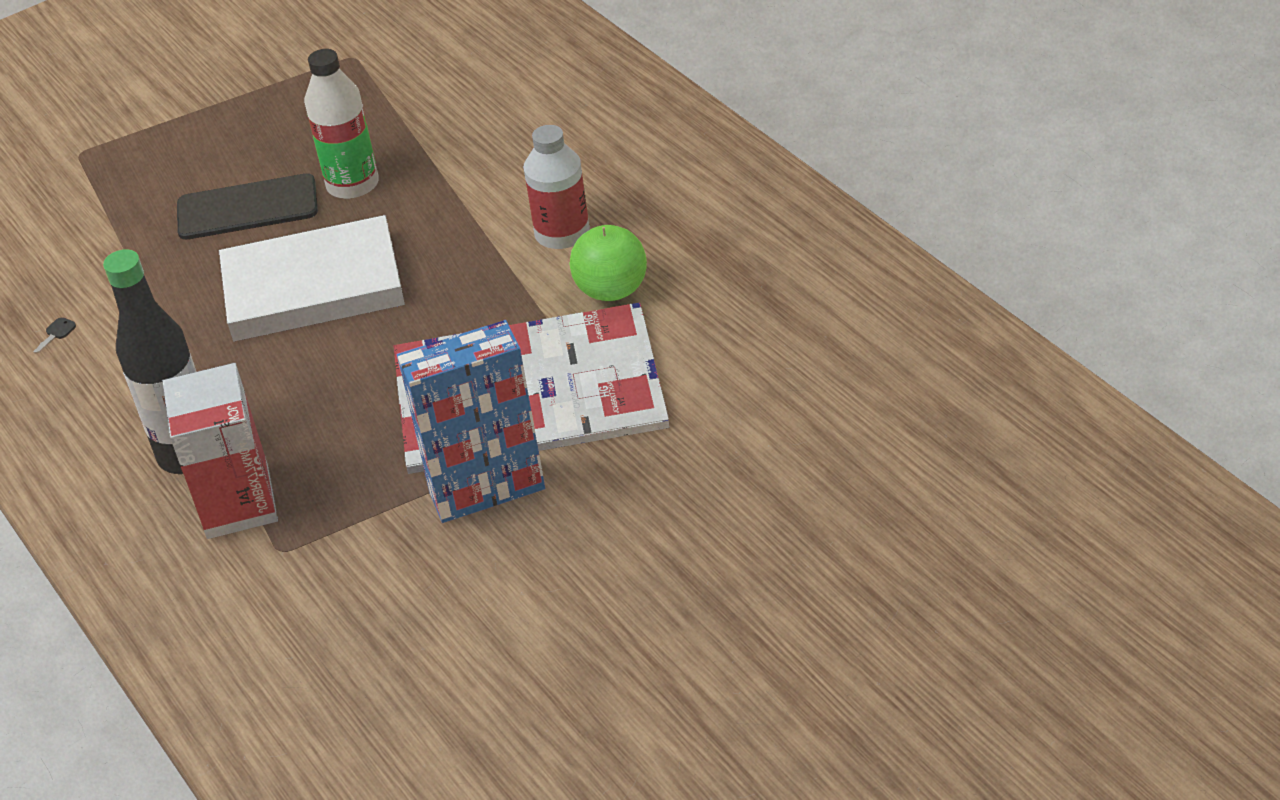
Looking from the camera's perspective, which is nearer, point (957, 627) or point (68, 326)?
point (957, 627)

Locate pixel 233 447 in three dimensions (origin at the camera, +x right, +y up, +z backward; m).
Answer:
(-0.346, -0.040, -1.709)

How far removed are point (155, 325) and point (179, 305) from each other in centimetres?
27.9

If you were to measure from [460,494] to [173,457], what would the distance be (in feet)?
0.912

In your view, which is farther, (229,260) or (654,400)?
(229,260)

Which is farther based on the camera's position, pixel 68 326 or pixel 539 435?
pixel 68 326

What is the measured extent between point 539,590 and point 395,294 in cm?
40.4

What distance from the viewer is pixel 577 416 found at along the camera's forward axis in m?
1.829

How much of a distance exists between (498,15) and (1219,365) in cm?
115.7

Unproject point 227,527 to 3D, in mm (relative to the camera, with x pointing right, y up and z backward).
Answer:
(-363, -112, -1770)

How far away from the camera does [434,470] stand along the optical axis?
171.8 centimetres

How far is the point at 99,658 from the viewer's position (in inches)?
102.73

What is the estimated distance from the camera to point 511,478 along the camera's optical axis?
175.8 centimetres

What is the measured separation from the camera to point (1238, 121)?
125.72 inches

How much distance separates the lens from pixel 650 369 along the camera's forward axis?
6.117 ft

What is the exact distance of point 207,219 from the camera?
6.850 feet

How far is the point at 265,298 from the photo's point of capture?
196.2 cm
